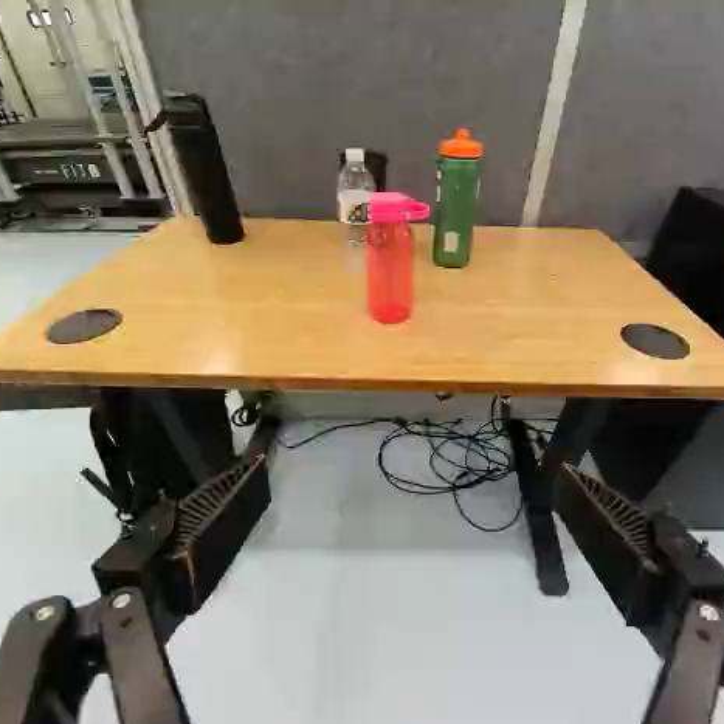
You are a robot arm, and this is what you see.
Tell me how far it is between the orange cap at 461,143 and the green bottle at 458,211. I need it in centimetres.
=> 10.1 cm
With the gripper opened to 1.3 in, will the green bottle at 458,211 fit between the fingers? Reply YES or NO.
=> NO
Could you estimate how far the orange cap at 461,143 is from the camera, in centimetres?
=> 59.6 cm
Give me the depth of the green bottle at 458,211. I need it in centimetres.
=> 64.7 cm
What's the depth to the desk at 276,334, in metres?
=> 0.529 m
